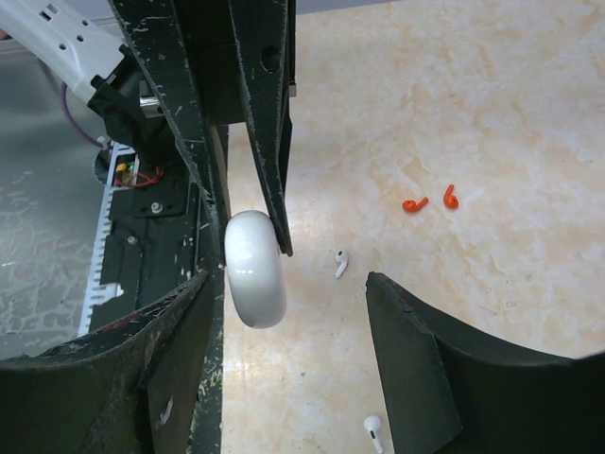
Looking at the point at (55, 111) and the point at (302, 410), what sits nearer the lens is the point at (302, 410).
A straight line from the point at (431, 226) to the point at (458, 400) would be 15.2 inches long.
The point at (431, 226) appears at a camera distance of 17.1 inches.
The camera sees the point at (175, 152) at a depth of 19.4 inches.
